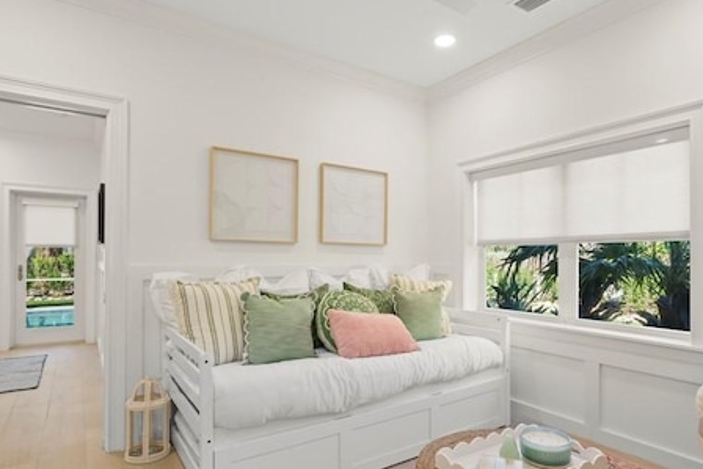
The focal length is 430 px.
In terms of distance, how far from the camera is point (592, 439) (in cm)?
255

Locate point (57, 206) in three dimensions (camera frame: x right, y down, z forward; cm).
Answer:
(-387, -35, 590)

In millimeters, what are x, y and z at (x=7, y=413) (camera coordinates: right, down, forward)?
(-2464, 1293, 3119)

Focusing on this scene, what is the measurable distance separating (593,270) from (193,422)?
2.57m

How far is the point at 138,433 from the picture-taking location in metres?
2.54

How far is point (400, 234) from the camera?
376 cm

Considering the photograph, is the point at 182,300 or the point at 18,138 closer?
the point at 182,300

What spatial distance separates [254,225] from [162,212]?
0.59m

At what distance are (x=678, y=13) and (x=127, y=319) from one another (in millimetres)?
3554

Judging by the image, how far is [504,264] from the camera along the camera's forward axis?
3.40 meters

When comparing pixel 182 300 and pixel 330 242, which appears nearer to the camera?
pixel 182 300

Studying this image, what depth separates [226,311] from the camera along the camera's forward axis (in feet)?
7.74

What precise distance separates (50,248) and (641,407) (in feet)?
22.0

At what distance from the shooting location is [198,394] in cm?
190

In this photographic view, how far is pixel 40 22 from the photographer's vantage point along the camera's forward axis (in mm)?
2500

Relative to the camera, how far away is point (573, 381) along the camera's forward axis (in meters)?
2.70

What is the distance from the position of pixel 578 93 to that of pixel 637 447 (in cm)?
219

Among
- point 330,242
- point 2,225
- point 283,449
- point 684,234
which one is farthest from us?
point 2,225

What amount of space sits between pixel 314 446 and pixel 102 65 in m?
2.45

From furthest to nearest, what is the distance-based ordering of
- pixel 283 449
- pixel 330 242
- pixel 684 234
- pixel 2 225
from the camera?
pixel 2 225
pixel 330 242
pixel 684 234
pixel 283 449

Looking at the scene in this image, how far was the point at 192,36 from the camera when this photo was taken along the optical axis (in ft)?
9.61

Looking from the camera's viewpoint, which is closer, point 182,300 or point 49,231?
point 182,300

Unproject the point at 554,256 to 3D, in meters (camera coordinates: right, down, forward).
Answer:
(1.46, 0.16, 3.02)
